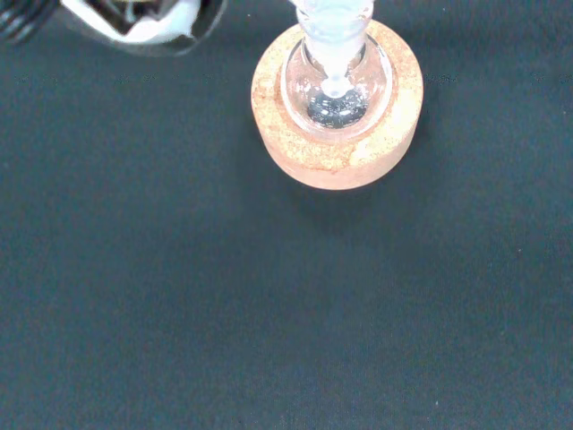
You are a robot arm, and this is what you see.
Let me check the distance from the funnel stem seen at (333, 32) to the point at (452, 42). (in millimetres) Spell it out. one hundred eight millimetres
Please tell me the depth of the funnel stem seen at (333, 32) as seen from the camera. (in millimetres) Spell it out. two hundred three millimetres
Say whether the point at (314, 14) sits closer to the lens than the point at (225, 365) does. (yes/no) yes
How far off is the point at (508, 96) from whoever took this picture (millimetres)? Spell it out. two hundred seventy-four millimetres
depth of the flask seen at (337, 93)
(in millimetres) Spell it out. two hundred thirty-nine millimetres
i need the depth for the point at (452, 42)
(in millimetres) Spell it out. two hundred eighty-five millimetres
How far away from the viewer does the point at (210, 296) sit (millimetres)? Spell it out. two hundred sixty-one millimetres
I need the actual distance from the point at (225, 365) to the flask seen at (337, 93), not the on-screen one. (in millimetres) Spell it out. one hundred thirty-three millimetres
